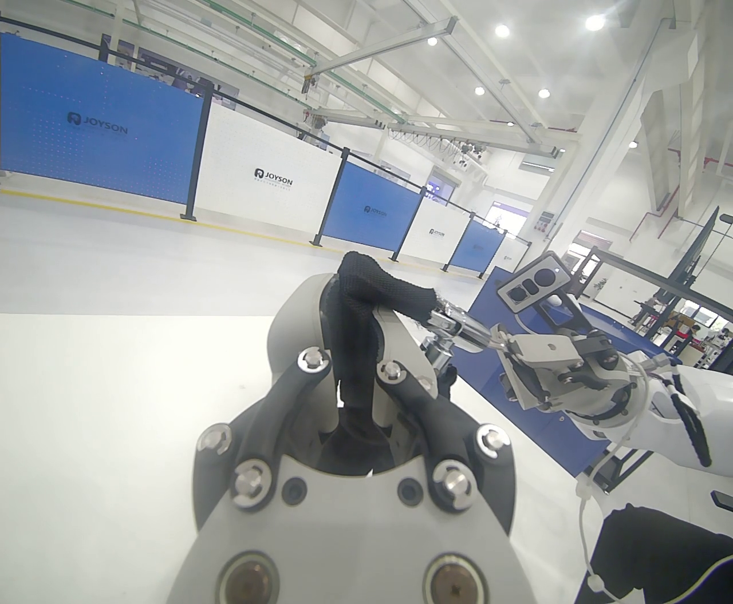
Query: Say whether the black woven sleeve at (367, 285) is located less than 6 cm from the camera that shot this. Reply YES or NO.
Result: NO
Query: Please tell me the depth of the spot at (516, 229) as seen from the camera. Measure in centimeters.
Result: 579.2 cm.
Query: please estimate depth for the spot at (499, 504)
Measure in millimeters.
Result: Its depth is about 62 mm.
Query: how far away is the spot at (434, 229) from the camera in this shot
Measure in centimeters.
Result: The depth is 425.6 cm.
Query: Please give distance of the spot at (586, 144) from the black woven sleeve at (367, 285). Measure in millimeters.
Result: 5683 mm
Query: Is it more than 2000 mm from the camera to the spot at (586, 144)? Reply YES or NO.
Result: YES
